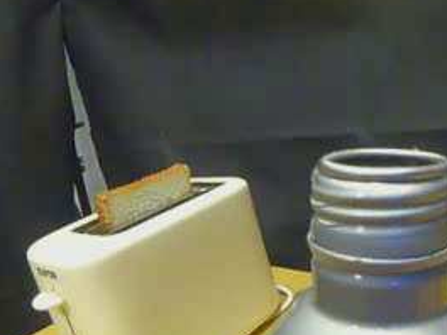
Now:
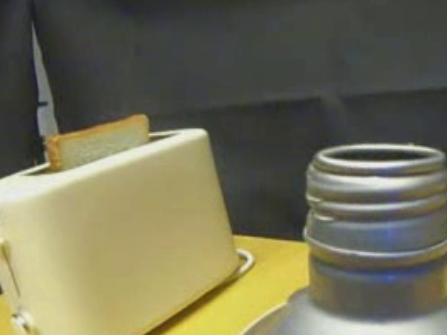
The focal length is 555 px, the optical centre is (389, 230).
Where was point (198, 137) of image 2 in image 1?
[240, 188]
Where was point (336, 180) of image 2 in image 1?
moved
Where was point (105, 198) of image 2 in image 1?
[156, 254]
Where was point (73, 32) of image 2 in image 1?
[106, 58]
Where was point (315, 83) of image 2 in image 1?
[349, 119]
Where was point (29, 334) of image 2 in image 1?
out of view
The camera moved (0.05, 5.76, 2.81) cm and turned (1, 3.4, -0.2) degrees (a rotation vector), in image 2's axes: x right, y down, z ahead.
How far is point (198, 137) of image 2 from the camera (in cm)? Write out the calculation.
In image 1: (240, 188)
Lens distortion: too large to triangulate
Depth ~ 49.7 cm
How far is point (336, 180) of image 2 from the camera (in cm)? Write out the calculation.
In image 1: it moved, so can't triangulate
Depth ~ 9.4 cm
